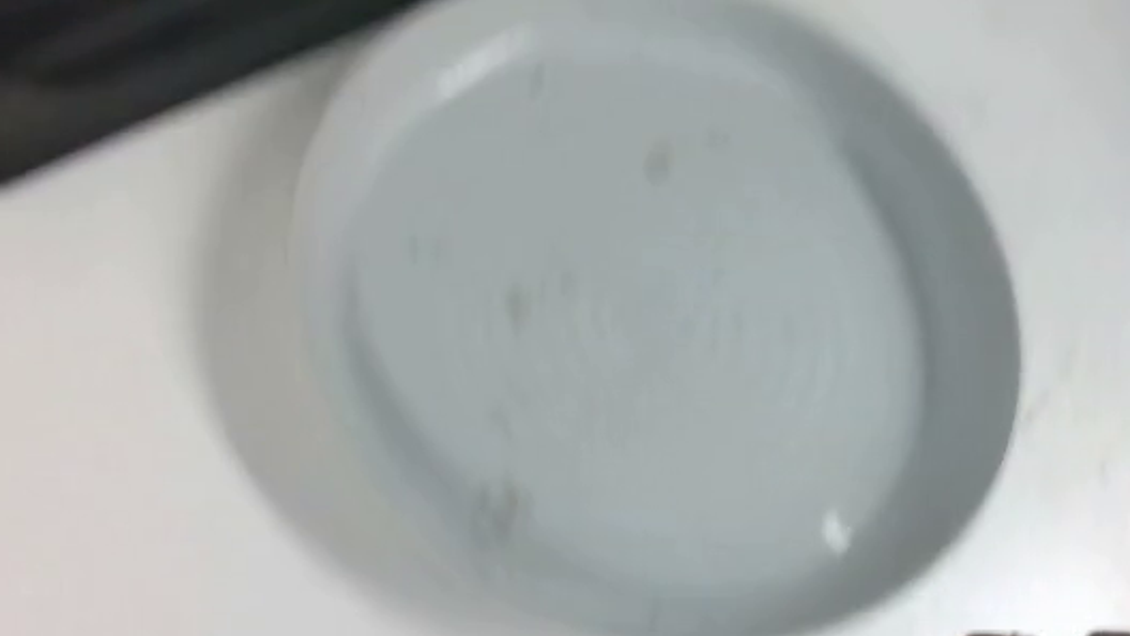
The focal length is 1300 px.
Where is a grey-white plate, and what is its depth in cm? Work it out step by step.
Position in the image: (662, 311)
Endpoints: (307, 301), (1011, 301)
Apparent size = 1011 - 307 = 704 px
Real size ~ 20.3 cm
Distance = focal length * real size / apparent size = 1300 * 20.3 / 704 = 37.5 cm
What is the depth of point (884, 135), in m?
0.398
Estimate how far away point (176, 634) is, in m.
0.321
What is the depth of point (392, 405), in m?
0.346
